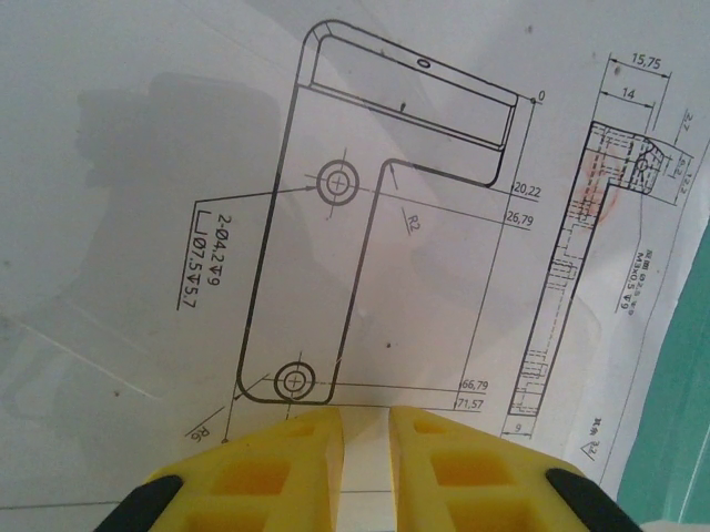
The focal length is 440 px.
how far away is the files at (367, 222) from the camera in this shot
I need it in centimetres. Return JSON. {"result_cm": 8.7}
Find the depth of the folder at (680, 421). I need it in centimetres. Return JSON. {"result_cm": 13.4}
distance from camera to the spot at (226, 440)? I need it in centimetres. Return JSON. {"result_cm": 8.7}
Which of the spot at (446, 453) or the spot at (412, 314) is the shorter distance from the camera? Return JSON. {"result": "spot at (446, 453)"}
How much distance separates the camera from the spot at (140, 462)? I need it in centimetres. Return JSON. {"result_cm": 8.2}
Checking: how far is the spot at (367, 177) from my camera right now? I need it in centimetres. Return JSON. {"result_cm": 8.5}
